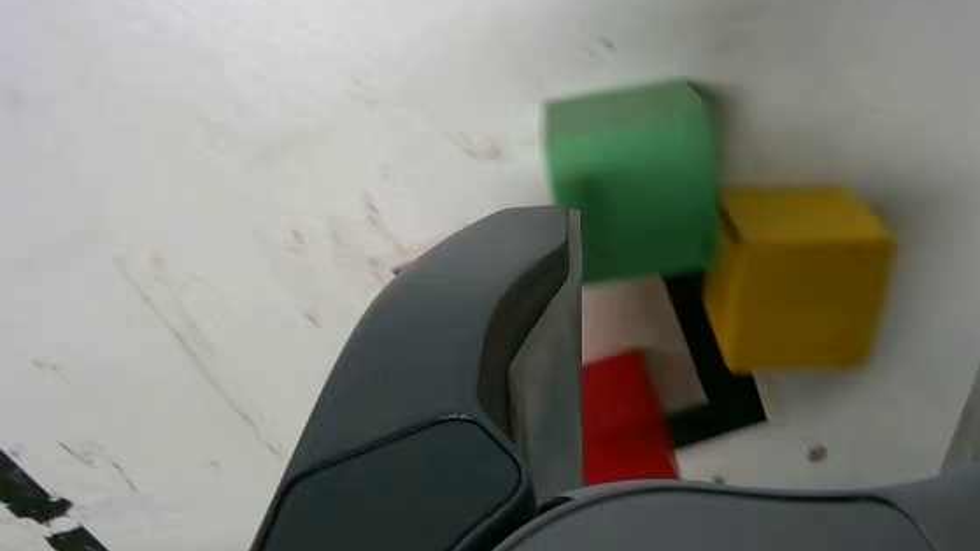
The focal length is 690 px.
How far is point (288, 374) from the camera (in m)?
0.242
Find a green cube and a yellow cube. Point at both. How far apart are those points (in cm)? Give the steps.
Green cube: at (633, 151), depth: about 15.8 cm
Yellow cube: at (796, 286), depth: about 17.2 cm
Gap across the image: about 5.3 cm
Depth gap = 17.2 - 15.8 = 1.4 cm
Straight-line distance = sqrt(gap across the image^2 + depth gap^2) = sqrt(5.3^2 + 1.4^2) = 5.5 cm
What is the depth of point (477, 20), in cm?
17.9
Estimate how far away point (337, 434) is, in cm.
7.7
